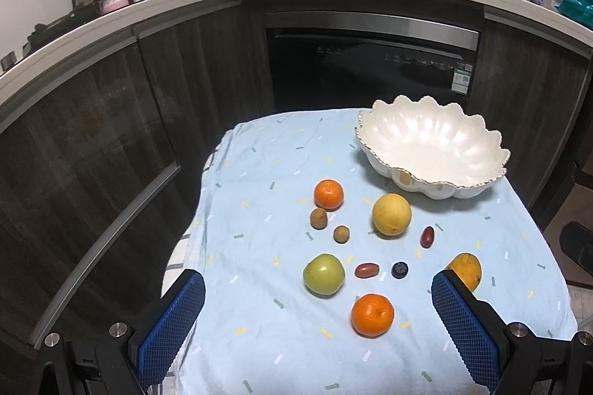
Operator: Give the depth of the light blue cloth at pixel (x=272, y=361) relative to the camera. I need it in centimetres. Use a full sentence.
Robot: In camera coordinates, the light blue cloth at pixel (x=272, y=361) has a depth of 25.7 cm.
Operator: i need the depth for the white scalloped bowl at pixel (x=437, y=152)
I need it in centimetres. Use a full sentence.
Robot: The estimated depth of the white scalloped bowl at pixel (x=437, y=152) from the camera is 50.3 cm.
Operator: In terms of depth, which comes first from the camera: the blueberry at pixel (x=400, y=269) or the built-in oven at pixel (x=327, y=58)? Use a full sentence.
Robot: The blueberry at pixel (x=400, y=269) and the built-in oven at pixel (x=327, y=58) differ in depth, and the closer of them is the blueberry.
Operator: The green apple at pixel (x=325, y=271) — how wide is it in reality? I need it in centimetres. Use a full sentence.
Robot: To grasp the green apple at pixel (x=325, y=271), the gripper must open about 4.6 cm.
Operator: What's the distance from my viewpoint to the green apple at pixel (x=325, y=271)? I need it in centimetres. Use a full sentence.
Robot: From the viewpoint of this photo, the green apple at pixel (x=325, y=271) is 29.5 cm away.
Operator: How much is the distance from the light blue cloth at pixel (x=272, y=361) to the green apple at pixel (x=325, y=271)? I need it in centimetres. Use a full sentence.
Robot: The green apple at pixel (x=325, y=271) lies at a distance from the light blue cloth at pixel (x=272, y=361) of about 11.7 cm.
